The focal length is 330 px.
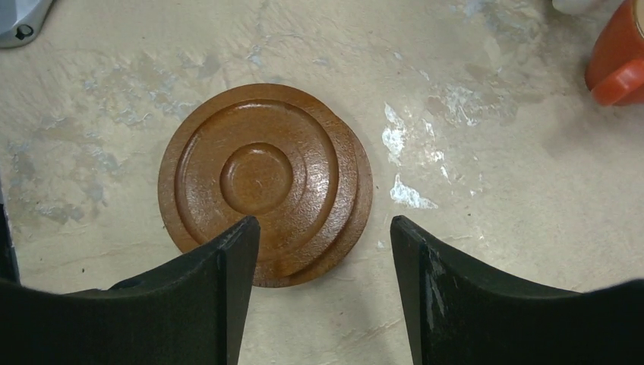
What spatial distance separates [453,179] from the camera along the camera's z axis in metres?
0.203

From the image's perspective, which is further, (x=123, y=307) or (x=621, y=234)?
(x=621, y=234)

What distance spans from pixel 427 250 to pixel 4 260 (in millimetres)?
269

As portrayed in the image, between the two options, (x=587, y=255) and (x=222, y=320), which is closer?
(x=222, y=320)

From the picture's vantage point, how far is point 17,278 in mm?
211

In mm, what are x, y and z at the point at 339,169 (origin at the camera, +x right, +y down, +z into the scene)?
(6, -10, 177)

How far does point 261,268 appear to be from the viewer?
0.564 feet

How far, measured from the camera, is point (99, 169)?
0.224m

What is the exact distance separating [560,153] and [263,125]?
18.0 cm

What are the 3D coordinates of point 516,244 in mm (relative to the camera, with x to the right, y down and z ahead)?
(110, 33, 191)

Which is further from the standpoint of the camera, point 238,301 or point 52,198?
point 52,198

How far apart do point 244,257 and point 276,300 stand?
0.280ft

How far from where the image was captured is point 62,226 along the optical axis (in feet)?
0.711

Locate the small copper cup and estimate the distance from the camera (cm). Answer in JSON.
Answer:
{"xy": [619, 61], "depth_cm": 17.2}

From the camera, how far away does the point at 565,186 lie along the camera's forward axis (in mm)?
196

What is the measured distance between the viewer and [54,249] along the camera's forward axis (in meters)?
0.214

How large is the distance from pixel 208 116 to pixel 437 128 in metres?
0.140

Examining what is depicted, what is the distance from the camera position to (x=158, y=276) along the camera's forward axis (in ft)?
0.262
